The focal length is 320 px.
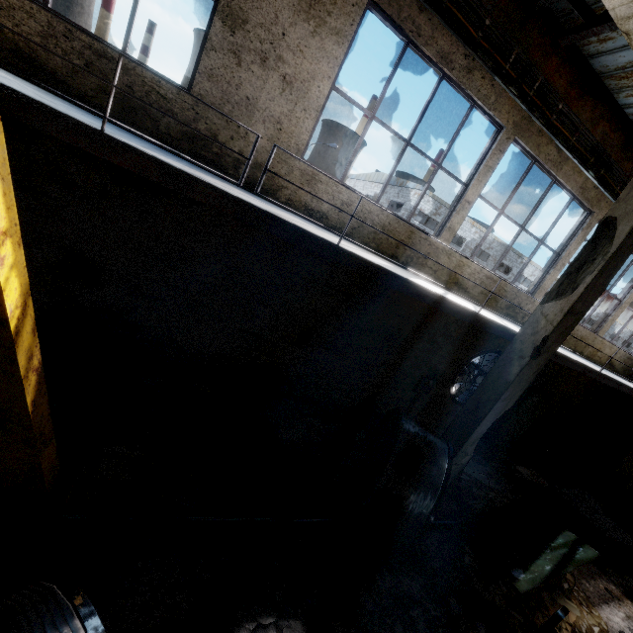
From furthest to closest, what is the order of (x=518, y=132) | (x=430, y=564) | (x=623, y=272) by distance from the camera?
(x=623, y=272) → (x=518, y=132) → (x=430, y=564)

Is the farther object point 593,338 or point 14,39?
point 593,338

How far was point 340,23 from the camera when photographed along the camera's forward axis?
16.8 feet

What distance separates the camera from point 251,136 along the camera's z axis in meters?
5.44

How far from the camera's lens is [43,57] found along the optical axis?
432cm

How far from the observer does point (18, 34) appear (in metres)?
2.53

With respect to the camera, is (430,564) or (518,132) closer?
(430,564)

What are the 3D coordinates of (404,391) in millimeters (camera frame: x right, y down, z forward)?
(2601, 2219, 9406)

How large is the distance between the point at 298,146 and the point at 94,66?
10.2ft

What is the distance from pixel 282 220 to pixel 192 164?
2510 mm

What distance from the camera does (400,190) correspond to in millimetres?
34125

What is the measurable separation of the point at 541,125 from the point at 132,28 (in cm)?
788

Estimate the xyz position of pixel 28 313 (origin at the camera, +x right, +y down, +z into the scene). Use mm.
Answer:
(-2062, -25, 2264)

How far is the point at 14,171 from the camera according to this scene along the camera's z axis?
4738 mm

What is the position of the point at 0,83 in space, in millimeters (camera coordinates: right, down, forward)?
(-2594, -1912, 2598)

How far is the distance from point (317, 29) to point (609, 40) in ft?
18.5

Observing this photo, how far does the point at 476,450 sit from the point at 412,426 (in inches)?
271

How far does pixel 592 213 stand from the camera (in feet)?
28.1

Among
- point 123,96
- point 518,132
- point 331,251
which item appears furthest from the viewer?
point 518,132

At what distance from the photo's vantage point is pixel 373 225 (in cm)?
681

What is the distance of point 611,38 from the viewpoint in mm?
5926

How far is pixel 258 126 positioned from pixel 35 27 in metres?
3.04
